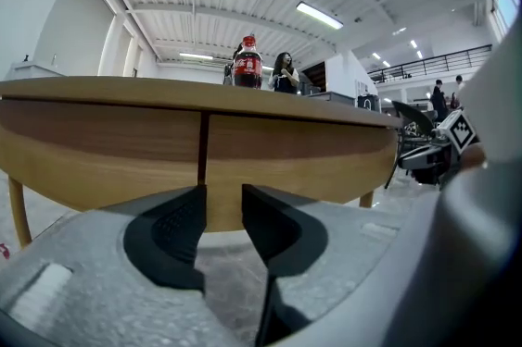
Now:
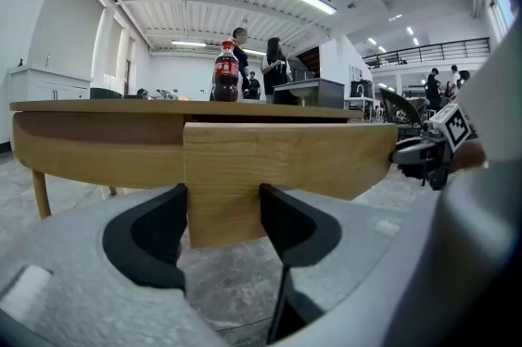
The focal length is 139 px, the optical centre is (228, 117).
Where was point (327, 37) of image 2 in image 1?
[333, 52]
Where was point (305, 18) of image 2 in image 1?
[312, 34]
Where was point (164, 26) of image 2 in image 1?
[173, 37]
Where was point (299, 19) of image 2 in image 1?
[305, 34]
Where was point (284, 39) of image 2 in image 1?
[290, 54]
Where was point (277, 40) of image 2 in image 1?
[286, 53]
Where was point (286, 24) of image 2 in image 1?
[293, 39]
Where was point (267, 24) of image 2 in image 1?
[274, 39]
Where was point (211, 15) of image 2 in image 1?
[219, 28]
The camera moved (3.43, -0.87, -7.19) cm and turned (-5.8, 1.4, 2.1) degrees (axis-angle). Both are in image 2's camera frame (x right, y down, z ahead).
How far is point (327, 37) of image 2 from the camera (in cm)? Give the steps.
Same point in image 1: (333, 52)
Lens distortion: too large to triangulate
Estimated depth ≈ 331.7 cm
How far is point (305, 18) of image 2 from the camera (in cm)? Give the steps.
Same point in image 1: (312, 34)
Lens distortion: too large to triangulate
Estimated depth ≈ 302.2 cm
